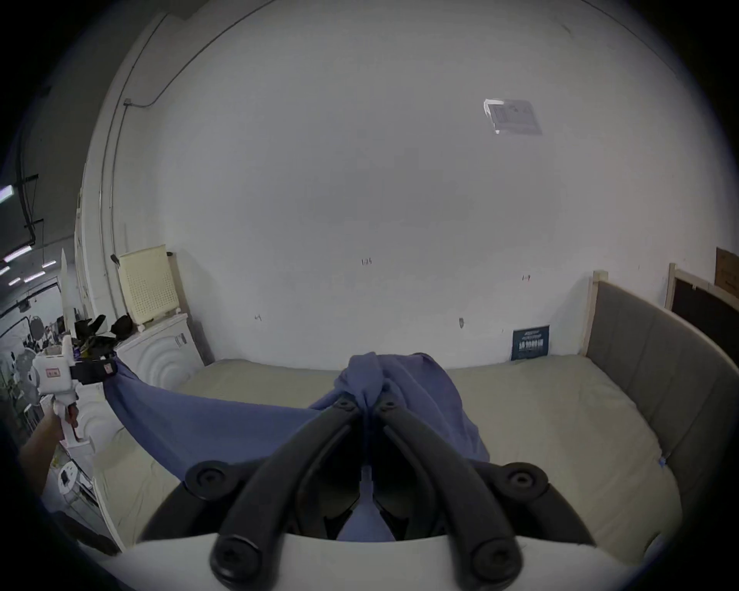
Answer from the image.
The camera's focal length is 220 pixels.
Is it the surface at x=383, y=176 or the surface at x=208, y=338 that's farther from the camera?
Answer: the surface at x=208, y=338
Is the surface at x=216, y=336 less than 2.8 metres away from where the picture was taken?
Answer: yep
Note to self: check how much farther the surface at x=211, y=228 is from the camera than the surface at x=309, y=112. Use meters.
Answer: 0.291 metres
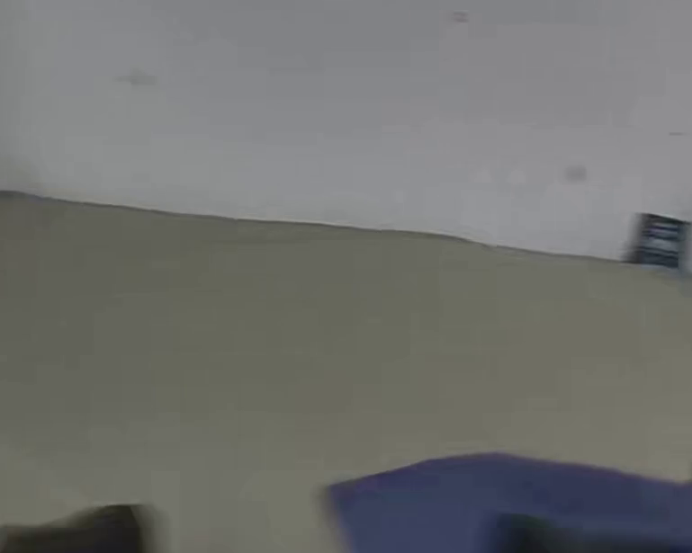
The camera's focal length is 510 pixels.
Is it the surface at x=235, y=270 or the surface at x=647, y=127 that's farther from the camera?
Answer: the surface at x=647, y=127
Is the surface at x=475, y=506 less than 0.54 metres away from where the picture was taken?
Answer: yep
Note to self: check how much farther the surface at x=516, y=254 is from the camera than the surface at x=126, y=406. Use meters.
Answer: 0.560 metres
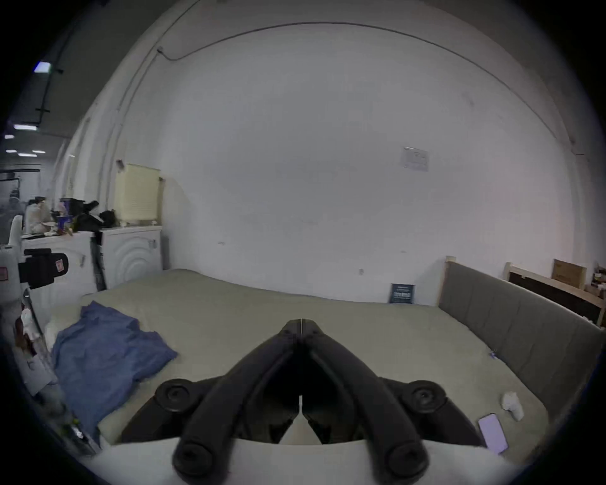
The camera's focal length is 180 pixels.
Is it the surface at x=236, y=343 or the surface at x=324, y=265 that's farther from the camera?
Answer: the surface at x=324, y=265
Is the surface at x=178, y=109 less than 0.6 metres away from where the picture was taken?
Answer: nope
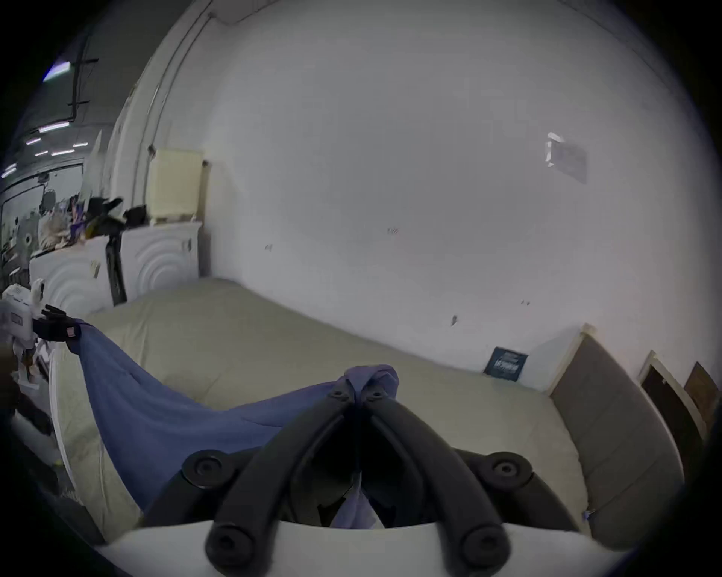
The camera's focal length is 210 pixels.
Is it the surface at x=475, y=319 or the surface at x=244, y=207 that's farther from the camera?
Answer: the surface at x=244, y=207
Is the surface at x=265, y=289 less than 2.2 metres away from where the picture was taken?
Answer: yep
